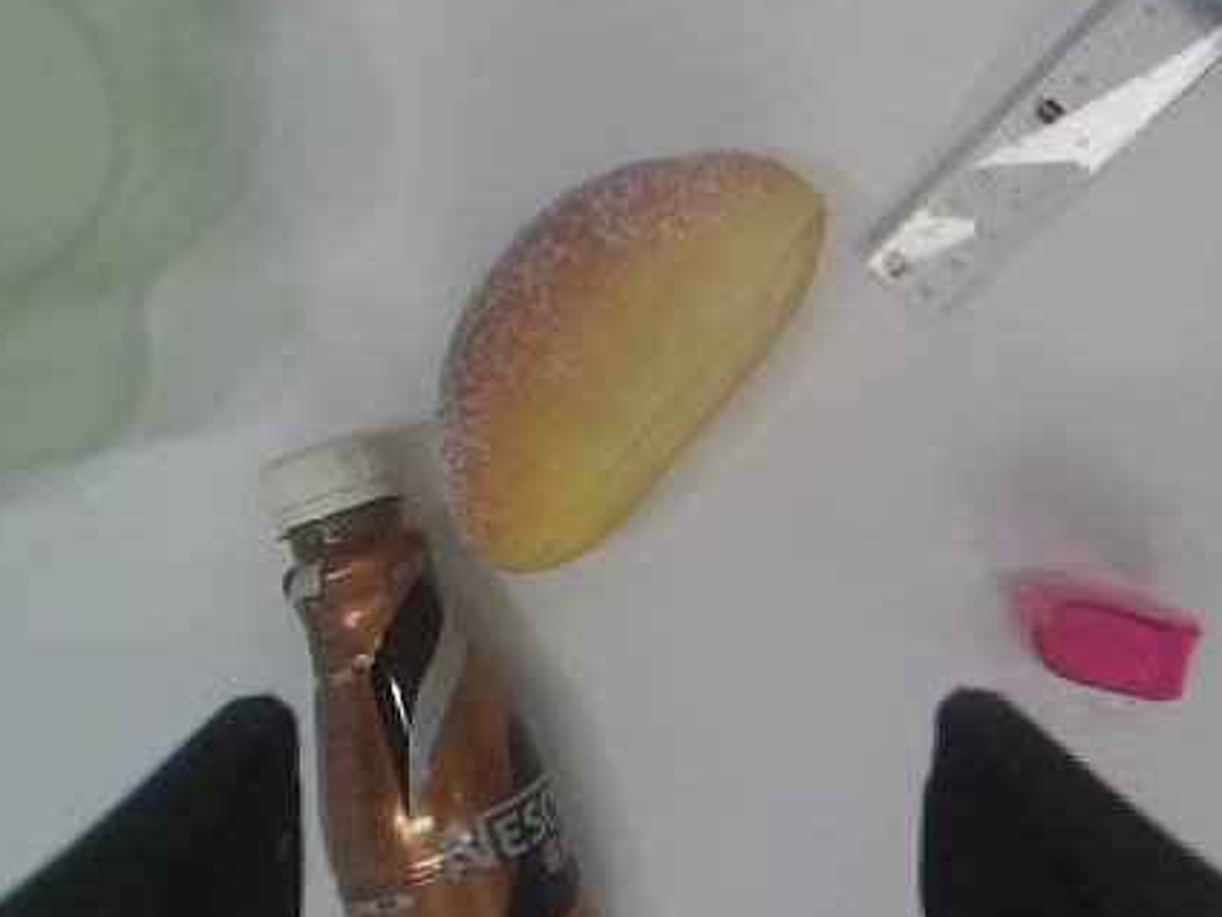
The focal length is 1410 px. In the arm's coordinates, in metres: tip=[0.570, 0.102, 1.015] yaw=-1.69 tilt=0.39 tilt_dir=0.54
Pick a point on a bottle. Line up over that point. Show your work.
Bottle: at (453, 849)
Going straight down, the gripper lands at: (836, 491)
Gap right in the image: about -0.082 m
Gap up in the image: about -0.080 m
Image right, in the arm's axes = (cos(yaw), sin(yaw)) = (cos(-1.69), sin(-1.69)) = (-0.119, -0.993)
Image up, in the arm's axes = (-sin(yaw), cos(yaw)) = (0.993, -0.119)
Move = gap right * image right + gap up * image up = -0.082 * (-0.119, -0.993) + (-0.080) * (0.993, -0.119) = (-0.070, 0.091) m
Target = tip + move = (0.570, 0.102) + (-0.070, 0.091) = (0.500, 0.193) m
Length of the move = sqrt((-0.070)^2 + 0.091^2) = 0.115 m
Lined up before moving (within 0.02 m)? 0.115 >= 0.02, so no
